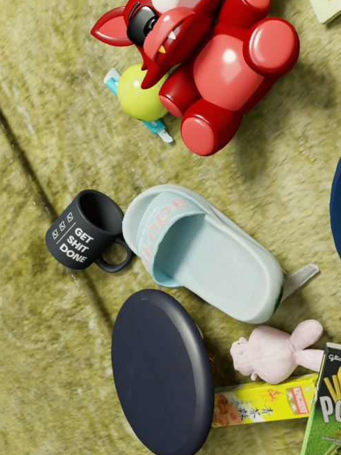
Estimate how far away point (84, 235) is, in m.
0.772
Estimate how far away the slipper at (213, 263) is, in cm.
69.8
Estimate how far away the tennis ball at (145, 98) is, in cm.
72.3
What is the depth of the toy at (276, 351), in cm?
69.2
